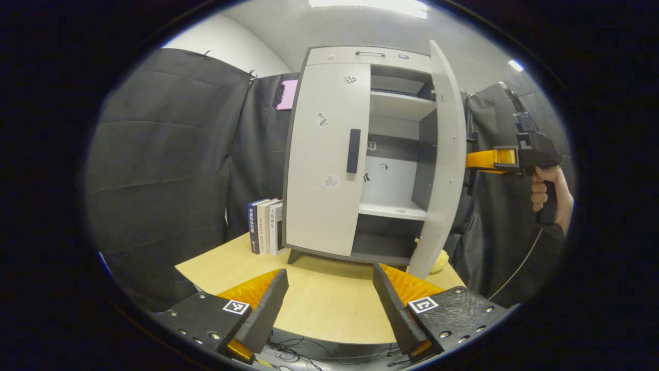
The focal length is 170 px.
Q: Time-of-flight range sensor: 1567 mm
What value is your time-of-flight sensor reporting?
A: 1567 mm
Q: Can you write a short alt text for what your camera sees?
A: A fisheye view of a white and grey cabinet with one door open, standing on a light wooden surface between two grippers.
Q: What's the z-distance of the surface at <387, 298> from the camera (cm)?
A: 8.9
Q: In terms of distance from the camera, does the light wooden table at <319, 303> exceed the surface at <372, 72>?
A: no
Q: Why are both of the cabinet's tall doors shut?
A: They aren't both shut; the right one is open.
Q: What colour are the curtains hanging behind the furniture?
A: Black
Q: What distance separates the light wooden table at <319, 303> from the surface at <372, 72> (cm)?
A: 103.8
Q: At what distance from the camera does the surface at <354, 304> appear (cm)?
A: 43.7
